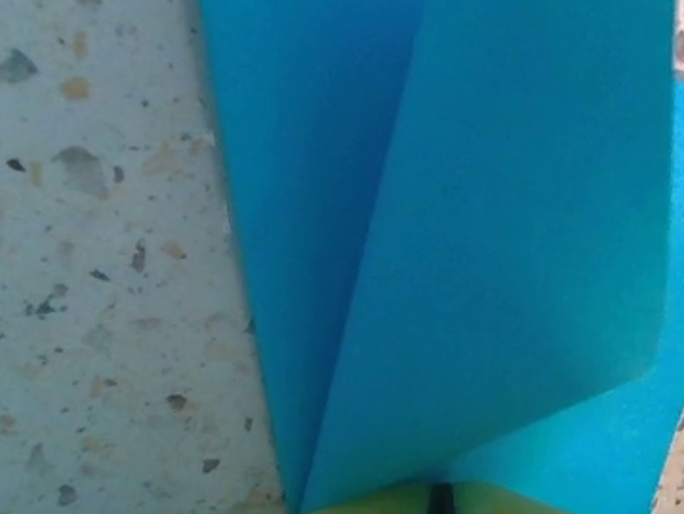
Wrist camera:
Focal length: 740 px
- The point at x=138, y=457 — depth?
- 3.1 in
- Can you tell how far the point at x=208, y=320 is from the camera?
- 3.1 in
- i need the depth for the point at x=25, y=79
- 2.7 in
- Along the viewing direction, how far away is the point at x=58, y=385?
- 3.0 in
